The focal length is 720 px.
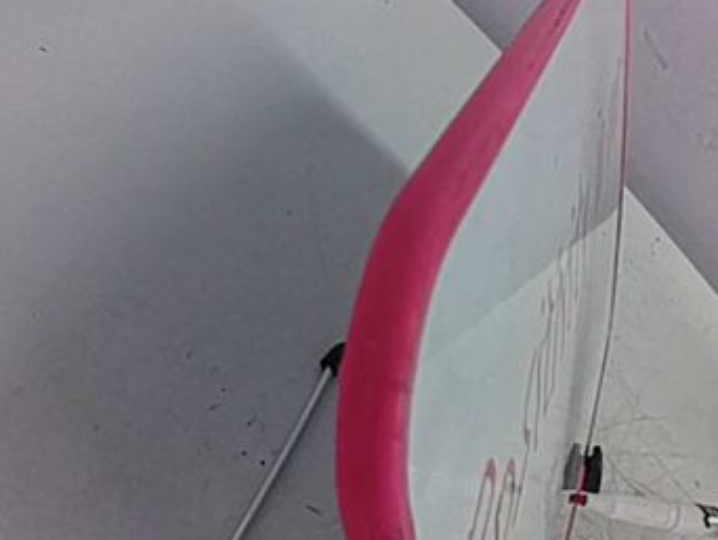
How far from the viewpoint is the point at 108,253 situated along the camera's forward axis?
0.35m

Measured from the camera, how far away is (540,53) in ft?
0.36

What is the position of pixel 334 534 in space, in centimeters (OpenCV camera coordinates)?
(-1.2, 12.2, 31.6)

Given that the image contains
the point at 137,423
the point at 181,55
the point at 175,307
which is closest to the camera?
the point at 137,423

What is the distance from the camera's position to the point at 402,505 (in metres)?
0.06

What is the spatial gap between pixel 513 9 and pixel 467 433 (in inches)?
28.58

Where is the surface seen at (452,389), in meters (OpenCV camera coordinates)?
(0.010, 0.013, 0.077)

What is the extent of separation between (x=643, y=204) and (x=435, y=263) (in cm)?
68.3

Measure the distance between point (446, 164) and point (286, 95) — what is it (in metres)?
0.44

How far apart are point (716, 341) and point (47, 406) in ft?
1.75

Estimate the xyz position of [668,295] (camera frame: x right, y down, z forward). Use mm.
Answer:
(268, 23, 580)

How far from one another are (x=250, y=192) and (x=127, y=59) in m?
0.13

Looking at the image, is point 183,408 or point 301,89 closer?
point 183,408

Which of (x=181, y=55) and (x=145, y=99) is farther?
(x=181, y=55)

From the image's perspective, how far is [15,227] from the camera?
1.093ft

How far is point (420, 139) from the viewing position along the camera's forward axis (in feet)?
1.79

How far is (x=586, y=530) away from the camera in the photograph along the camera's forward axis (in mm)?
381

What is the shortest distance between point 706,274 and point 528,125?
64.5 centimetres

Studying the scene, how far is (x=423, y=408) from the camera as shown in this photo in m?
0.07

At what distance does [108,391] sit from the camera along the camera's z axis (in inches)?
12.11

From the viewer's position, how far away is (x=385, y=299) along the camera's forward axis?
0.208 ft

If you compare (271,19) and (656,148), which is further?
(656,148)

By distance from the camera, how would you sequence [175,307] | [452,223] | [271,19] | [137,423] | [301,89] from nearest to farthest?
[452,223] < [137,423] < [175,307] < [301,89] < [271,19]
